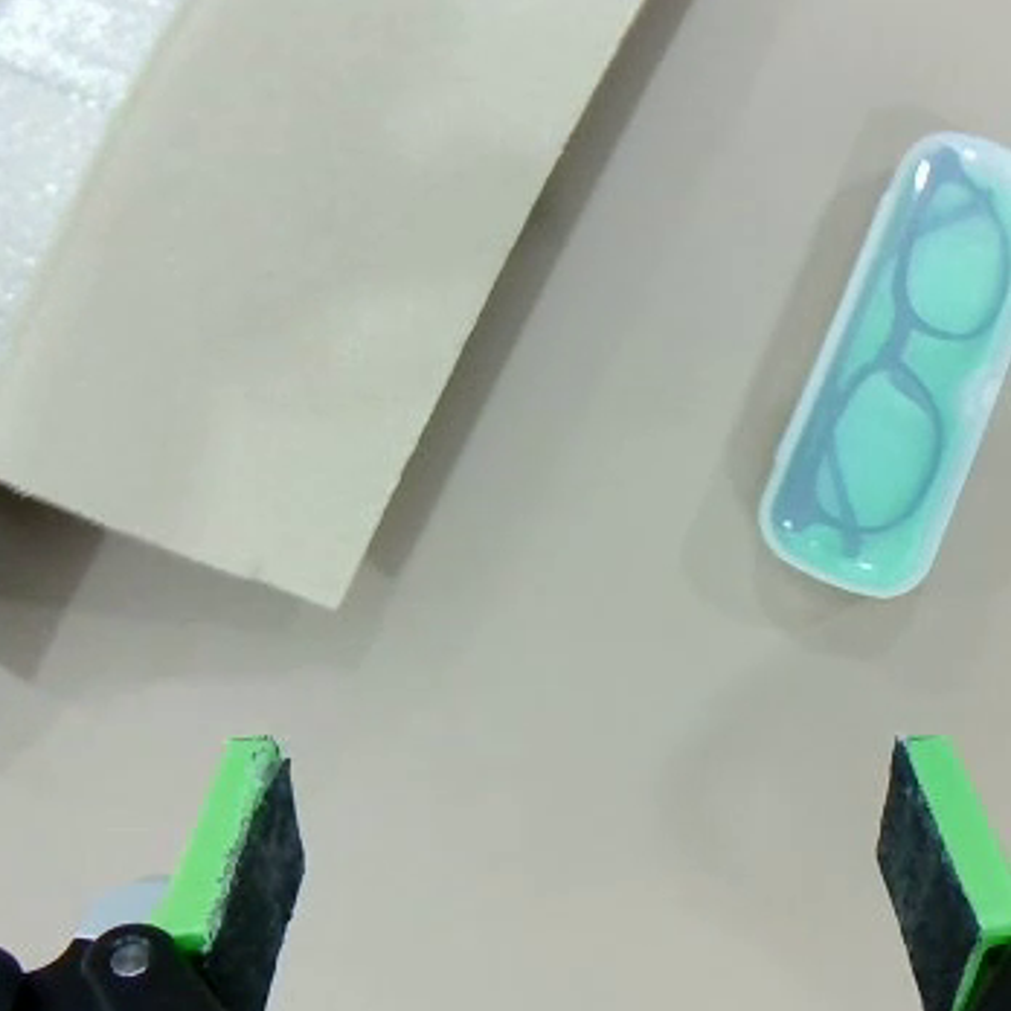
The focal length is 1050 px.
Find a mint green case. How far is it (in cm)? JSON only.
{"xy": [884, 434], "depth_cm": 34.0}
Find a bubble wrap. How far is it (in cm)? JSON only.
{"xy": [1, 13], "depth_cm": 34.4}
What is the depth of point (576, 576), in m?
0.36
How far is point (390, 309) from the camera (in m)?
0.31
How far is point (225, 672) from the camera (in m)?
0.35
